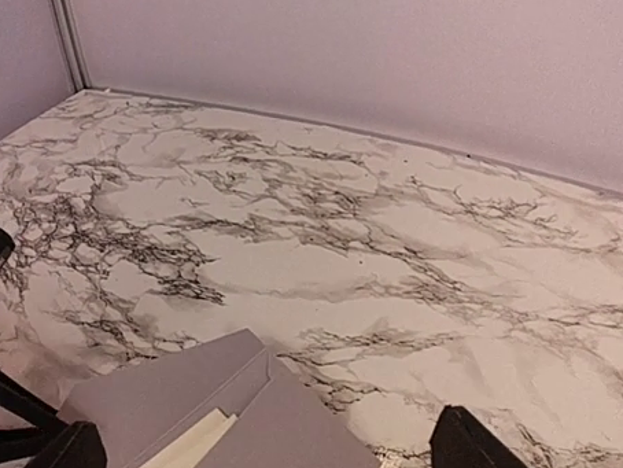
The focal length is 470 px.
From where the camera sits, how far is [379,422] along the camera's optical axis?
0.31 meters

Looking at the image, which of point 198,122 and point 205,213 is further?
point 198,122

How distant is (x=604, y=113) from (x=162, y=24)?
654 mm

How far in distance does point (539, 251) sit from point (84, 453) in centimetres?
44.2

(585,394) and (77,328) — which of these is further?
(77,328)

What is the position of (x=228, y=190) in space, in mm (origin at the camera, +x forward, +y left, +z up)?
(521, 92, 49)

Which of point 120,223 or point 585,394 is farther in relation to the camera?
point 120,223

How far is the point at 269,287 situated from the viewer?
16.08 inches

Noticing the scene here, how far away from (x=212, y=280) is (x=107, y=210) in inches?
6.99

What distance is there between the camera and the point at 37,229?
1.561 ft

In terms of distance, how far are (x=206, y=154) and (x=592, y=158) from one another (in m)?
0.49

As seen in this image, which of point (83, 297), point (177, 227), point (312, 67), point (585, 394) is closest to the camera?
point (585, 394)

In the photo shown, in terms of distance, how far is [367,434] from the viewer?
0.30 meters

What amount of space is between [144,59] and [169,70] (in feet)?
0.19

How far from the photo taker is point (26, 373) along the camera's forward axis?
330mm

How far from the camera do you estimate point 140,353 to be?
353 mm

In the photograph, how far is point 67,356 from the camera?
13.65 inches

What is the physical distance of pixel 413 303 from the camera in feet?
1.27

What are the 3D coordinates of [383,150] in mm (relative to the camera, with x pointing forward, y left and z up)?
(578, -90, 103)

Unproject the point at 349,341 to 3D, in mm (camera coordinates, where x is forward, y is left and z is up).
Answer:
(363, -30, -83)

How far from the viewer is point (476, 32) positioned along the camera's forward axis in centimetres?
50.0

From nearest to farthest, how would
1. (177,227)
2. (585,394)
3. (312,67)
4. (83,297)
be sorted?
(585,394)
(83,297)
(177,227)
(312,67)

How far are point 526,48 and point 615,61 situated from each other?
0.358ft
